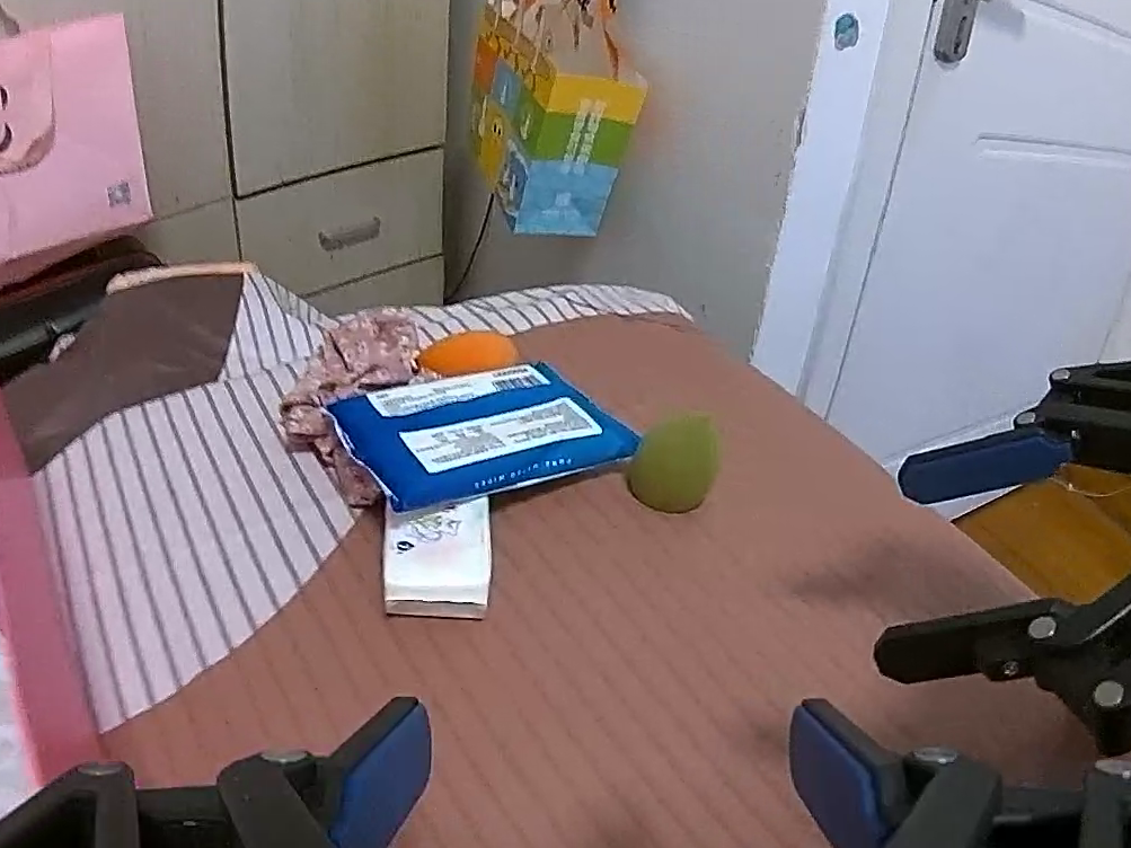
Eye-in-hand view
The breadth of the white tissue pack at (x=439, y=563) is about 1.8in.
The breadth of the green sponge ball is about 1.5in.
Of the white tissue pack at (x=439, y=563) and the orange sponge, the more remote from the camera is the orange sponge.
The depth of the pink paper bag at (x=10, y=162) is 26.2in.
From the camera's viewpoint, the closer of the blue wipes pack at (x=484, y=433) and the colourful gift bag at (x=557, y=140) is the blue wipes pack.
